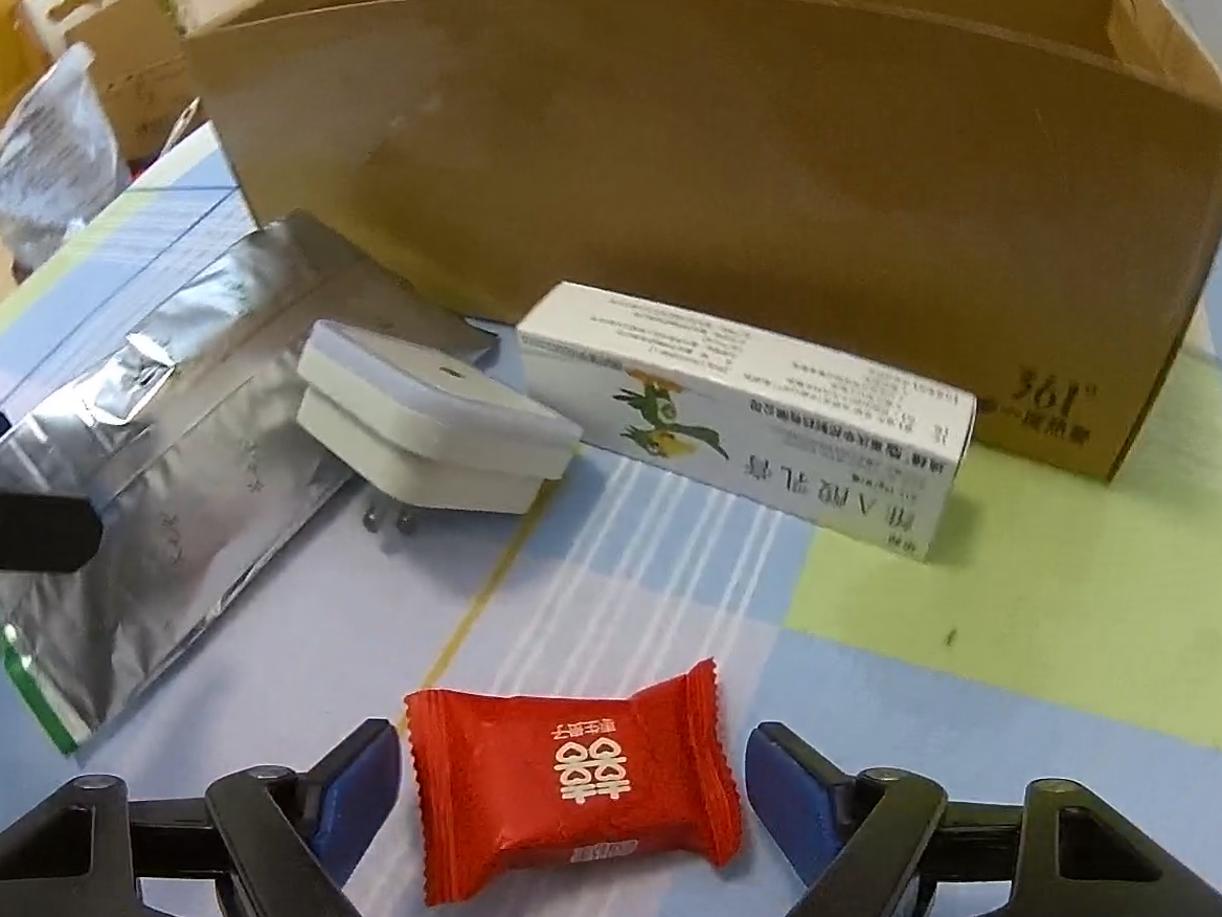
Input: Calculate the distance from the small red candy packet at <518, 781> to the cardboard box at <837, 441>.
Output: 11.2cm
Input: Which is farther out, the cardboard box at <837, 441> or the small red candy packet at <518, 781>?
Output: The cardboard box
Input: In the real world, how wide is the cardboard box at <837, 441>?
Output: 4.5cm
